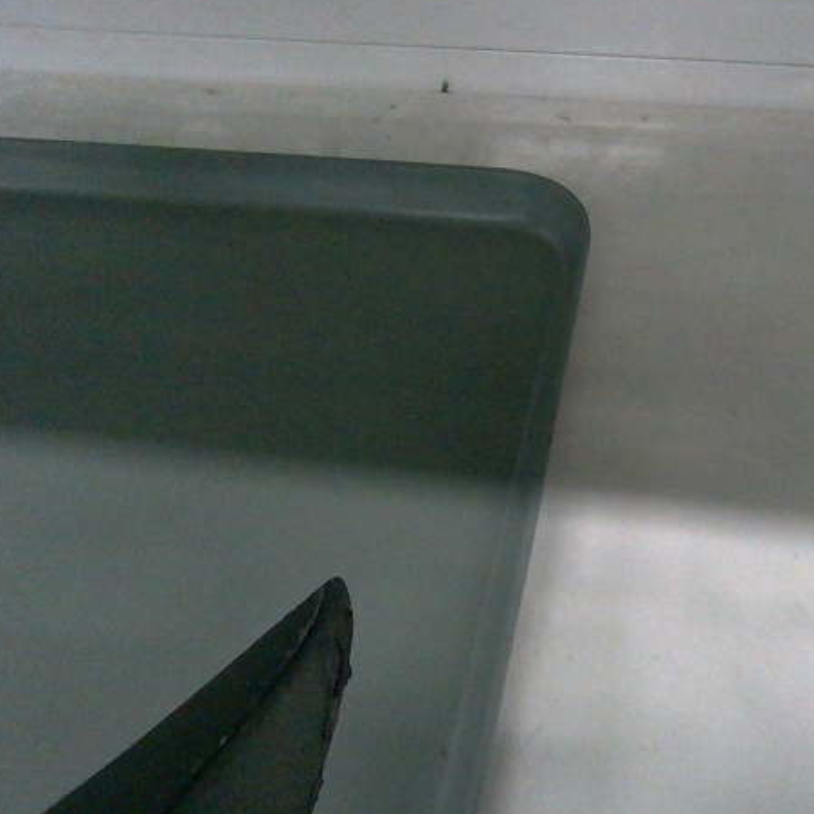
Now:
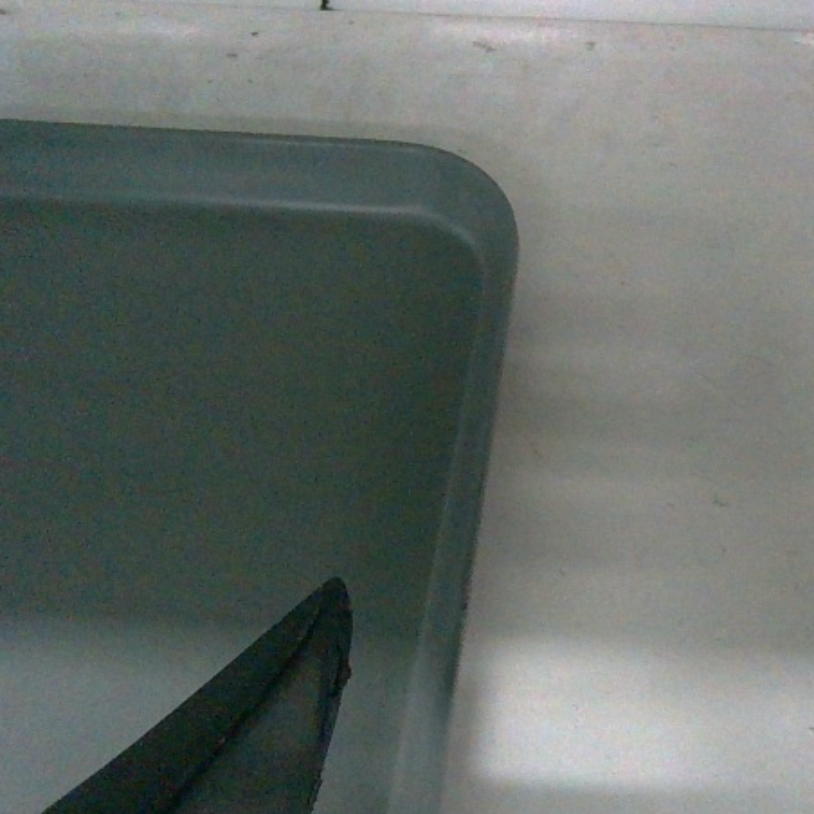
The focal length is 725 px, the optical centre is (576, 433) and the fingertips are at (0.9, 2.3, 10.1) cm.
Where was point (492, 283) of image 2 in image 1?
[570, 266]
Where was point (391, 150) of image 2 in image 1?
[496, 175]
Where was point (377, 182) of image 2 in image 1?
[486, 198]
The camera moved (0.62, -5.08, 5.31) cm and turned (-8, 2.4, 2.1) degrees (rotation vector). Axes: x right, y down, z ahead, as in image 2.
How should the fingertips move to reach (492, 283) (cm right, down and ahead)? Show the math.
Same point in image 1: (570, 266)
Lens distortion: small
With the camera's turn undone = (570, 266) rotated by (8, -2.4, -2.1) degrees = (530, 156)
Parallax in y = 156 - 283 = -127 px
Pixels from centre = 156 - 433 = -277 px
Depth = (focal length × move down - pixels from centre × move ahead) / parallax = (725 × (-5.08) - (-277) × 5.31) / (-127) = (-3683 - (-1470.87)) / (-127) = -2212.13 / (-127) = 17.4 cm
Right of the camera = (x - centre x) × depth / focal length = (492 - 576) × 17.4 / 725 = -2.0 cm
Down from the camera = (y - centre y) × depth / focal length = (283 - 433) × 17.4 / 725 = -3.6 cm
Offset = (right, down, depth) - fingertips = (-2.0, -3.6, 17.4) - (0.9, 2.3, 10.1) = (-2.9, -5.9, 7.3) cm
Would closing now pinch that exact spot? no
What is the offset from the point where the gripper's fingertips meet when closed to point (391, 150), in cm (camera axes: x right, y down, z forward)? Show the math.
Same point in image 1: (496, 175)
Lens distortion: small
With the camera's turn undone = (496, 175) rotated by (8, -2.4, -2.1) degrees = (447, 56)
Parallax in y = 56 - 150 = -94 px
Pixels from centre = 56 - 433 = -377 px
Depth = (focal length × move down - pixels from centre × move ahead) / parallax = (725 × (-5.08) - (-377) × 5.31) / (-94) = (-3683 - (-2001.87)) / (-94) = -1681.13 / (-94) = 17.9 cm
Right of the camera = (x - centre x) × depth / focal length = (391 - 576) × 17.9 / 725 = -4.6 cm
Down from the camera = (y - centre y) × depth / focal length = (150 - 433) × 17.9 / 725 = -7.0 cm
Offset = (right, down, depth) - fingertips = (-4.6, -7.0, 17.9) - (0.9, 2.3, 10.1) = (-5.5, -9.3, 7.8) cm
Would closing now pinch that exact spot? no
